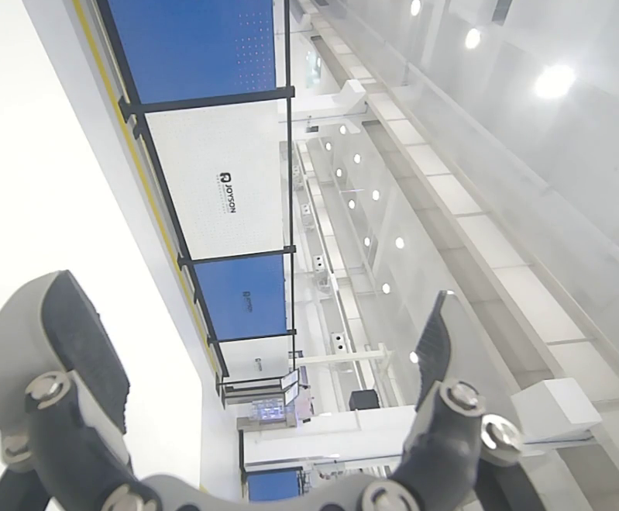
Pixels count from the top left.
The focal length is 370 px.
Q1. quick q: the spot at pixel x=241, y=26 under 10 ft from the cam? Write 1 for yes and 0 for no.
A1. 1

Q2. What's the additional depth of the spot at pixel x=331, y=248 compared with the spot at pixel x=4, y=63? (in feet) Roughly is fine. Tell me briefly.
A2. That's about 22 ft.

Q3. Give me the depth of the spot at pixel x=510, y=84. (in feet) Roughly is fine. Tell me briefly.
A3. Around 13 ft.

